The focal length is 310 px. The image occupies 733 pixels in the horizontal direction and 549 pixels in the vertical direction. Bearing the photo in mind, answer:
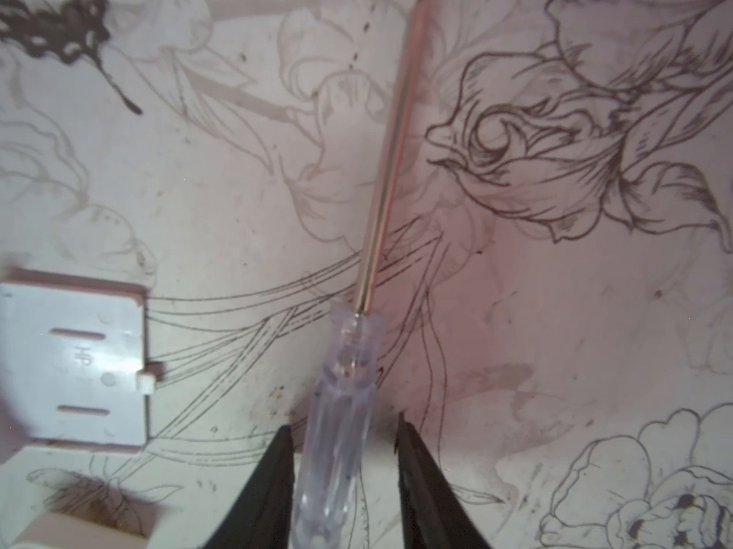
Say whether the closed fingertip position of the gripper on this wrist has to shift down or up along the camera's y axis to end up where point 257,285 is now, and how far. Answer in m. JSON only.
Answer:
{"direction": "up", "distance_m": 0.045}

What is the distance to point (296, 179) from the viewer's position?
7.8 centimetres

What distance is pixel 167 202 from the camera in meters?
0.076

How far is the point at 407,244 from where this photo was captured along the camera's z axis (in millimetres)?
86

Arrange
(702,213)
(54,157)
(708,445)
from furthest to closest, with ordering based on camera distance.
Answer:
(708,445), (702,213), (54,157)

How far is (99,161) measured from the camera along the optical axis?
71mm

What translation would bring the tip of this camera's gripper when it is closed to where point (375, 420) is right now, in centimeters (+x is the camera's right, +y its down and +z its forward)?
(1.1, -0.5, 0.4)

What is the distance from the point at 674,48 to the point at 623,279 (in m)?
0.055

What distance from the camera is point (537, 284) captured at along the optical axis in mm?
93

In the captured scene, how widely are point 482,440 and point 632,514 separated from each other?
0.068m

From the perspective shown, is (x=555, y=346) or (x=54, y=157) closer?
(x=54, y=157)

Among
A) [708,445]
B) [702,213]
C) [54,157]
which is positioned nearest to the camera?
[54,157]

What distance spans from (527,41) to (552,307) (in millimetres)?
66

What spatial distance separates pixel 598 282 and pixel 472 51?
0.070m

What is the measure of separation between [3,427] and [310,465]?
0.292ft

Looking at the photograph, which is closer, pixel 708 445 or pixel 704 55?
pixel 704 55

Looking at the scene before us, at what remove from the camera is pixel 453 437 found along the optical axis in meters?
0.104

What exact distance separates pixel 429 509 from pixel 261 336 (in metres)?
0.056

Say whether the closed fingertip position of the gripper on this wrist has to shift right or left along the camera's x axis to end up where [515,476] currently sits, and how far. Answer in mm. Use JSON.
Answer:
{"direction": "right", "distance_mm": 59}

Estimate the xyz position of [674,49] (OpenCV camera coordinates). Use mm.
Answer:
(75, -52, 80)

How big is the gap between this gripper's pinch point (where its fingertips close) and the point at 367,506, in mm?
31

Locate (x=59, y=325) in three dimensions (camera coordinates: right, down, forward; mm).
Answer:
(-83, 13, 78)

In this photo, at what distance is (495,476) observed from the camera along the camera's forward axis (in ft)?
0.363

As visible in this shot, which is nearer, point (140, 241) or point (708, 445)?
point (140, 241)

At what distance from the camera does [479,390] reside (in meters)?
0.101

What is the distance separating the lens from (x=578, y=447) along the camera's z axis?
0.364 feet

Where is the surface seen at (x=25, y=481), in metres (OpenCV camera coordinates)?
(-0.109, 0.062, 0.092)
